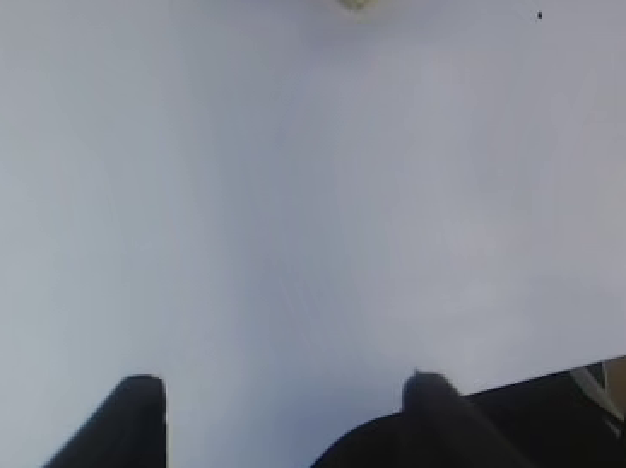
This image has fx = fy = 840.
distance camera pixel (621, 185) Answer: Roughly 35.6 centimetres
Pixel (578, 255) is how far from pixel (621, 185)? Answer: Roughly 3.4 centimetres
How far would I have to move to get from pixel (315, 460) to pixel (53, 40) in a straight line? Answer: Roughly 19.2 centimetres
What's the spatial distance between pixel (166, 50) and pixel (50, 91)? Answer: Roughly 4.5 centimetres
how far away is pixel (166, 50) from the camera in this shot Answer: Roughly 31.0 centimetres
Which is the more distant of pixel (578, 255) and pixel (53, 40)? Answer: Pixel (578, 255)
